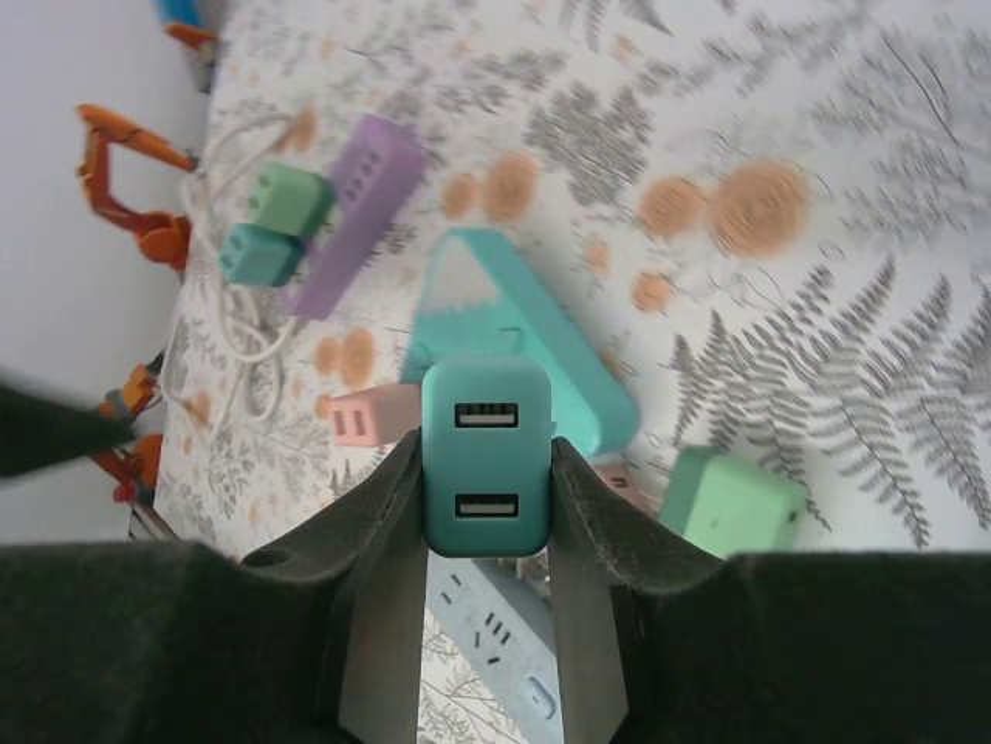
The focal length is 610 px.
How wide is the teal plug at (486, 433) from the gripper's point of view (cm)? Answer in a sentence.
To grasp the teal plug at (486, 433), the gripper must open about 2.5 cm.
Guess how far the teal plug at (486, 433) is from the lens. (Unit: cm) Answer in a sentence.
The distance between the lens and the teal plug at (486, 433) is 12.0 cm.
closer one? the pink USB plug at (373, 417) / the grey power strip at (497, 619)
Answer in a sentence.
Measured from the camera, the closer of the pink USB plug at (373, 417) and the grey power strip at (497, 619) is the grey power strip.
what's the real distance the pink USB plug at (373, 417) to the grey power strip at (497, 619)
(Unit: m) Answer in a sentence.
The distance from the pink USB plug at (373, 417) to the grey power strip at (497, 619) is 0.254 m.
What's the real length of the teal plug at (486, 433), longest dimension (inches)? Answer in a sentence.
The real-world length of the teal plug at (486, 433) comes to approximately 1.5 in.
